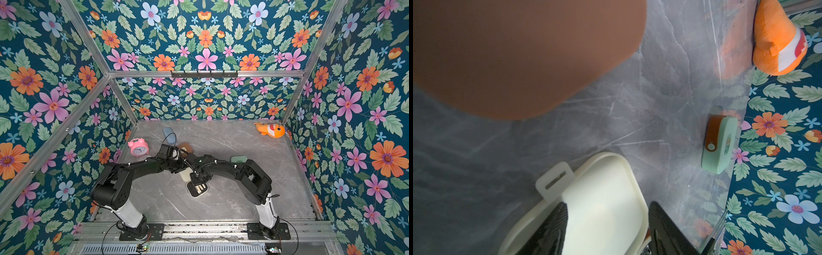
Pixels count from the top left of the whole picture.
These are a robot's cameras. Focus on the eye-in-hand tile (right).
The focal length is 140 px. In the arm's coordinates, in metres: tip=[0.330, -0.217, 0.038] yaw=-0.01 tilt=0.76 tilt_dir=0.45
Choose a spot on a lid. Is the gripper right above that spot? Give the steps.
Lid: at (601, 177)
Where the gripper would land: (591, 192)
Offset right in the picture ≈ 0.010 m
Offset up in the picture ≈ 0.010 m
Picture right, in the arm's axes = (cos(yaw), sin(yaw)) = (cos(-0.01), sin(-0.01)) = (1.000, -0.010)
Picture up, in the arm's axes = (-sin(yaw), cos(yaw)) = (0.010, 1.000)
Move = offset right × picture right + offset up × picture up = 0.010 × (1.000, -0.010) + 0.010 × (0.010, 1.000) = (0.010, 0.010) m
Goal = tip + move = (0.330, -0.217) + (0.010, 0.010) = (0.340, -0.207) m
Distance to move = √(0.010² + 0.010²) = 0.014 m
Lined up (within 0.02 m)? 0.014 < 0.02, so yes
